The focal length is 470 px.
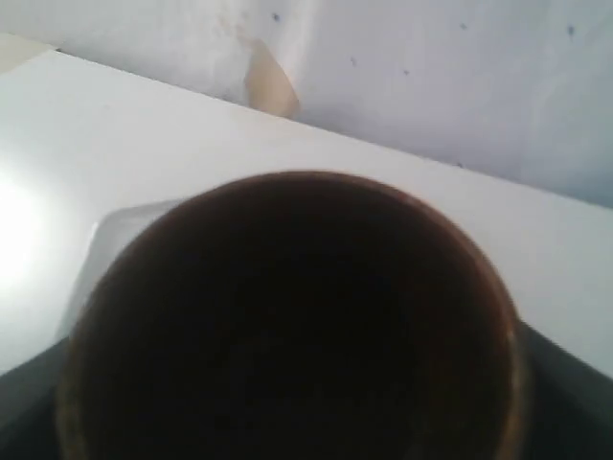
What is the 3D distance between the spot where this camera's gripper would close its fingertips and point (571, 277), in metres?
0.363

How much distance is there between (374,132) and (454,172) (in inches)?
5.76

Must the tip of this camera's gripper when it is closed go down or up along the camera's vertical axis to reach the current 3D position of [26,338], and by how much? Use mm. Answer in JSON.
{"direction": "down", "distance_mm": 95}

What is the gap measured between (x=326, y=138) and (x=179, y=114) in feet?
0.859

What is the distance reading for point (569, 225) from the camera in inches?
17.48

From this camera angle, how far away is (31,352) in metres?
0.461

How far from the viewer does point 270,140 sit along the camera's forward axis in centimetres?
65.0

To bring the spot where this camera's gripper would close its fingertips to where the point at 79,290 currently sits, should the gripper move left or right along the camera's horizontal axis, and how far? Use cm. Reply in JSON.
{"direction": "left", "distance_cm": 24.1}

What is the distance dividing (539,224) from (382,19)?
271 mm

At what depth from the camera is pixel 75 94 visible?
0.871 meters

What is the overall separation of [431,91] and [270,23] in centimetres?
24.3

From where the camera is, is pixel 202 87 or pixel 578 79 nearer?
pixel 578 79

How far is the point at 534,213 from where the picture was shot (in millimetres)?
464

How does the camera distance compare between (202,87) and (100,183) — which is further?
(202,87)

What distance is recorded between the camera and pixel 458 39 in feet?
1.576

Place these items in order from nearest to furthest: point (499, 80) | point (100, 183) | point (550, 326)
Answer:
1. point (550, 326)
2. point (499, 80)
3. point (100, 183)

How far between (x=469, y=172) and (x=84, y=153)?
1.797ft

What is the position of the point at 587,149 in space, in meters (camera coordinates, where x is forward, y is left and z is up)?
(0.477, -0.282, 0.059)

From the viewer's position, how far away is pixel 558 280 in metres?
0.406

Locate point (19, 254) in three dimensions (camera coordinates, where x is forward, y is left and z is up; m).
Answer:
(0.572, 0.343, -0.054)

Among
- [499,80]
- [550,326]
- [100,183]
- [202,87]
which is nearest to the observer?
[550,326]

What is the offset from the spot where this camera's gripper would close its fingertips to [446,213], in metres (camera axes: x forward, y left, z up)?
(0.365, -0.143, 0.029)

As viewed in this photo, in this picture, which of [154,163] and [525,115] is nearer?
[525,115]

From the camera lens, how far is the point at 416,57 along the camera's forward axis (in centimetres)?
52.5

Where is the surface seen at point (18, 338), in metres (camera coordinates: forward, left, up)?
(0.477, 0.287, -0.130)

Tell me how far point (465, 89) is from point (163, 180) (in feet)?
1.278

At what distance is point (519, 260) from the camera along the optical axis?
1.405ft
